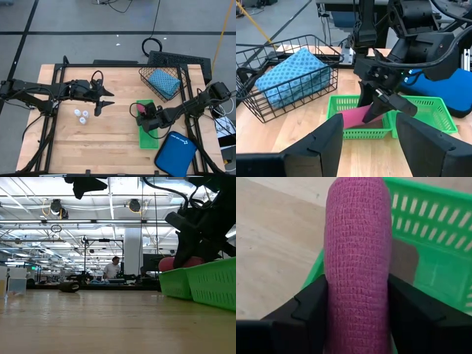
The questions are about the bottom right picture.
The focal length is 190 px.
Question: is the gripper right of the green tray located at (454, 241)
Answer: No

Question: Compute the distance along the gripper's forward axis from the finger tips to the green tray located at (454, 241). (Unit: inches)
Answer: 1.9 inches

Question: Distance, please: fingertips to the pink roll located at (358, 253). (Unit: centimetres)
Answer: 2.9 centimetres

